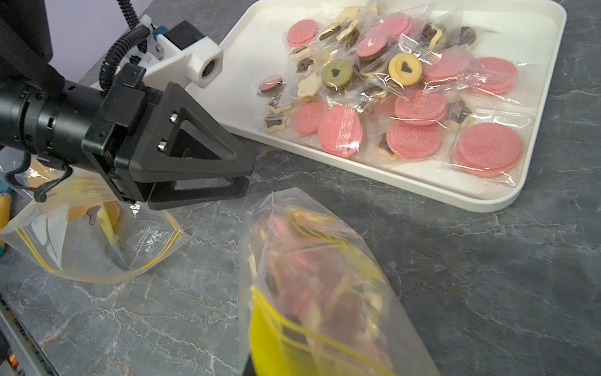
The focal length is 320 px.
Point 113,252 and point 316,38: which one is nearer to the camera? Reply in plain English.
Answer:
Pretty sure it's point 113,252.
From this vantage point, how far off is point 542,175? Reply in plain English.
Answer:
It's roughly 0.267 meters from the lens.
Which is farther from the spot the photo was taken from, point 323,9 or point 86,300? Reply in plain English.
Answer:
I think point 323,9.
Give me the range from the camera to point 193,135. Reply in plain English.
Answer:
Approximately 0.203 meters.
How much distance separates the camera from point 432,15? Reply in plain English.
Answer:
0.367 meters.
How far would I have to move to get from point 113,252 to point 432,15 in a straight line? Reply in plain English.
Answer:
The distance is about 0.441 meters.
